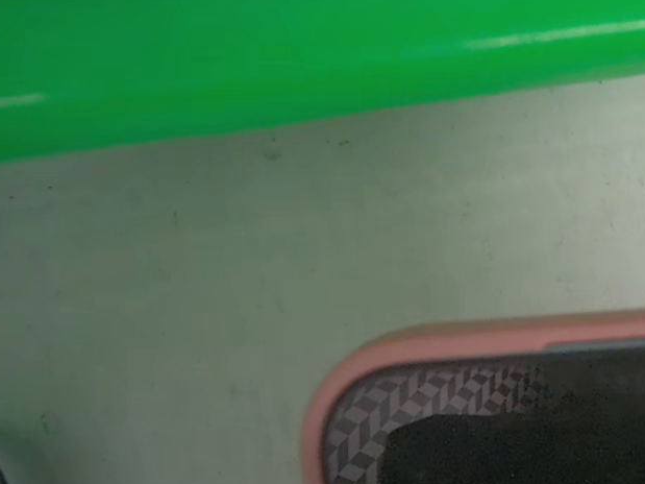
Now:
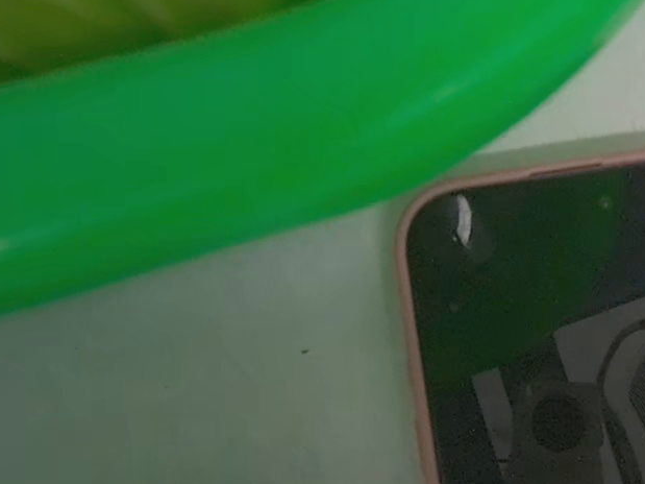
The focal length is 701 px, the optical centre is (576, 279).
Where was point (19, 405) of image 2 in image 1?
[506, 176]
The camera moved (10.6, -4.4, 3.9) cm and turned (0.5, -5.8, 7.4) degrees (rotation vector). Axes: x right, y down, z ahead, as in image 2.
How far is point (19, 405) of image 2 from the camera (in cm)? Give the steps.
In image 1: (506, 176)
Lens distortion: small, but non-square pixels can throw off triangulation
Depth by eye ≈ 13.6 cm
